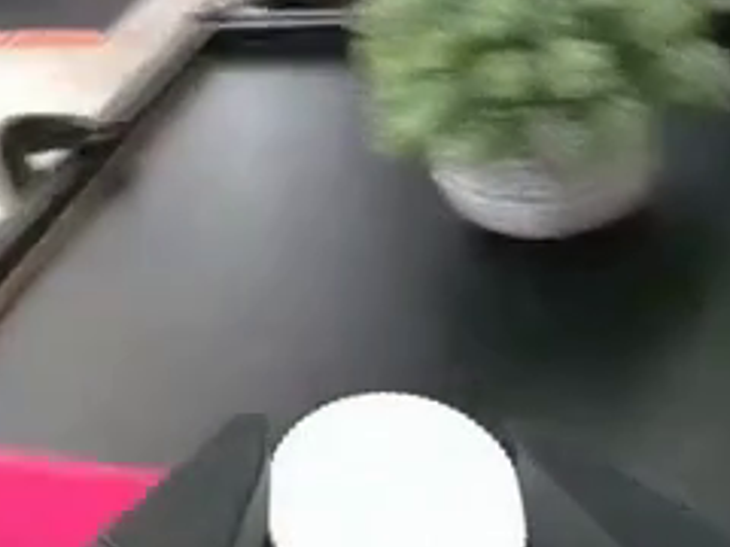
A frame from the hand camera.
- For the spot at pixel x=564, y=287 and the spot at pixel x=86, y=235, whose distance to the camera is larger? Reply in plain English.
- It would be the spot at pixel x=86, y=235.
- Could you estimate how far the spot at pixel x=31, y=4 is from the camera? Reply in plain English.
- I'd say 122in.
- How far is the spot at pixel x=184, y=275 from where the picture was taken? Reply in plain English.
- That's 20in.
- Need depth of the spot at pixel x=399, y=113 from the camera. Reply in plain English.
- The spot at pixel x=399, y=113 sits about 17in away.
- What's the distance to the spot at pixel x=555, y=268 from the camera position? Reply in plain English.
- Roughly 18in.
